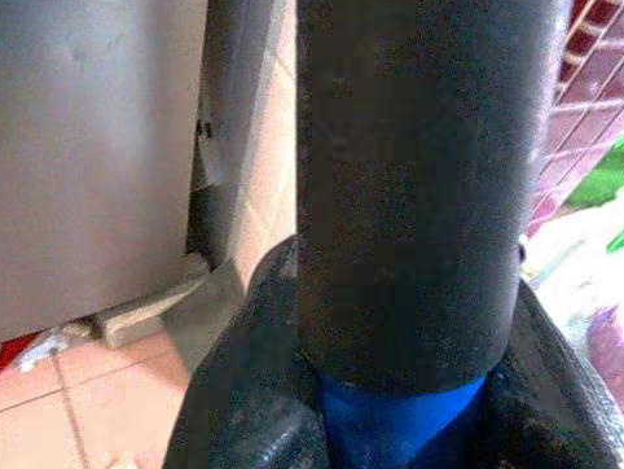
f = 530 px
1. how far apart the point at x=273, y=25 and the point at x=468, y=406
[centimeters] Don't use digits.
Sixty centimetres.
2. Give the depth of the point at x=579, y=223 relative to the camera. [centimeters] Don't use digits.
Seventy-four centimetres.
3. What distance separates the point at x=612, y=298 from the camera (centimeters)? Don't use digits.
One hundred eighteen centimetres.
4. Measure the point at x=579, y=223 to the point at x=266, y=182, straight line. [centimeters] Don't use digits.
Forty-five centimetres.
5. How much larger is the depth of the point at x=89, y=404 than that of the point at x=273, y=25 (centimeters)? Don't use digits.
Eighteen centimetres.
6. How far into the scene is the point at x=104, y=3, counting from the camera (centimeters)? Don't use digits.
Forty-six centimetres.
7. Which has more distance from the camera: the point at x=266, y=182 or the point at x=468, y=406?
The point at x=266, y=182.
